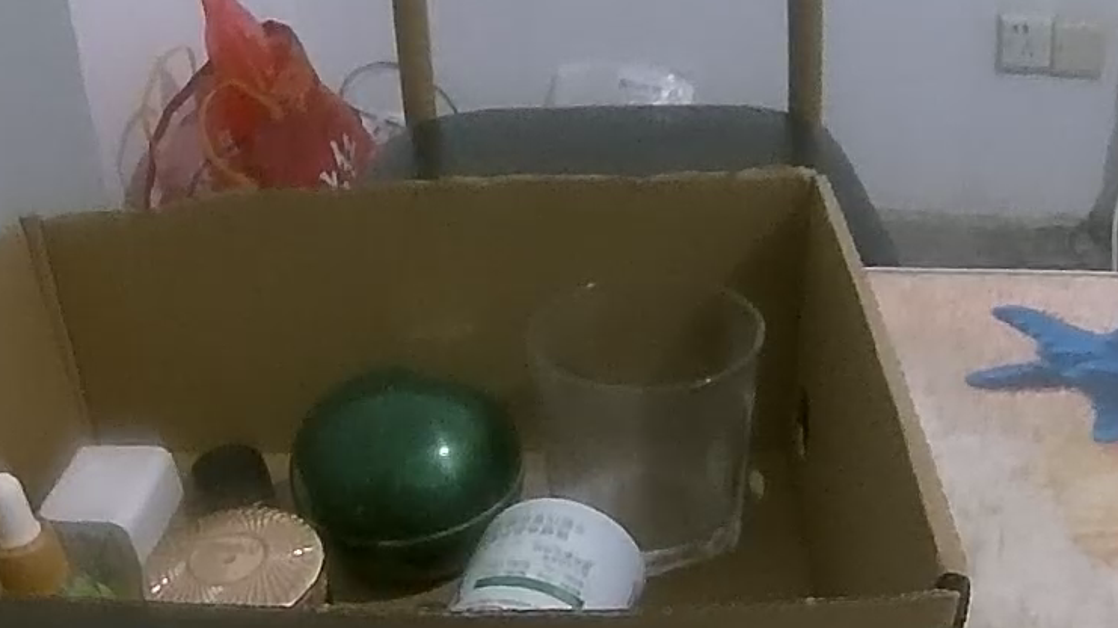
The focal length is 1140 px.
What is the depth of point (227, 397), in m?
0.44
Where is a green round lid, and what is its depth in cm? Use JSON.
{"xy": [405, 468], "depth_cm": 36.5}
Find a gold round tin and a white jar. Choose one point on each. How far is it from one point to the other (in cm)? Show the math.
Gold round tin: pixel (237, 559), depth ≈ 32.8 cm
White jar: pixel (554, 559), depth ≈ 30.9 cm
Offset in the image plane ≈ 9.5 cm
Depth offset = 32.8 - 30.9 = 1.9 cm
Distance = sqrt(offset in the image plane^2 + depth offset^2) = sqrt(9.5^2 + 1.9^2) = 9.7 cm
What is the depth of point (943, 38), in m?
1.57
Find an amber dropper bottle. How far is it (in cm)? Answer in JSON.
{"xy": [18, 542], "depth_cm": 27.8}
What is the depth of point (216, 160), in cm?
122.8
